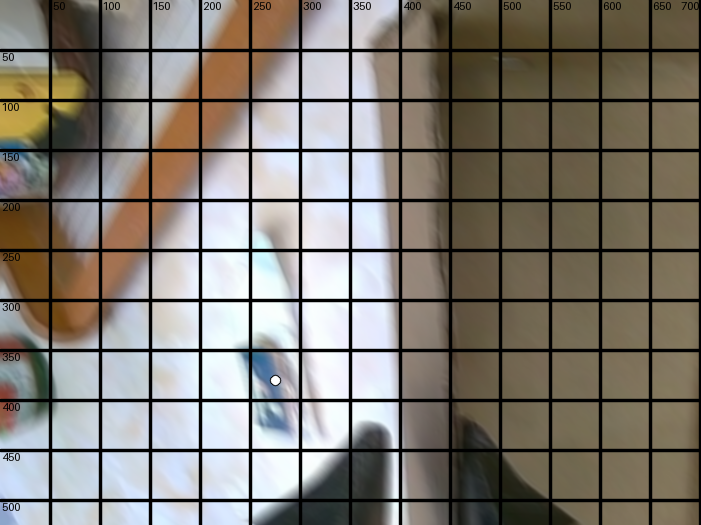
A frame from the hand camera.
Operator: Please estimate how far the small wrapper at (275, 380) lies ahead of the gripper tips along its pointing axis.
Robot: 10.0 cm
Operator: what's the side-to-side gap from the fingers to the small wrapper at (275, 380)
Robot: 6.4 cm left
